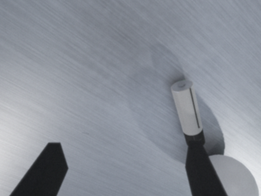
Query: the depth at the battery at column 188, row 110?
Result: Approx. 14.7 cm
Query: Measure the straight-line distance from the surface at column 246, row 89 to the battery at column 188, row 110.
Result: Approx. 6.0 cm
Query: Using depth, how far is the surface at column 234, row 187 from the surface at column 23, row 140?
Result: Approx. 20.0 cm
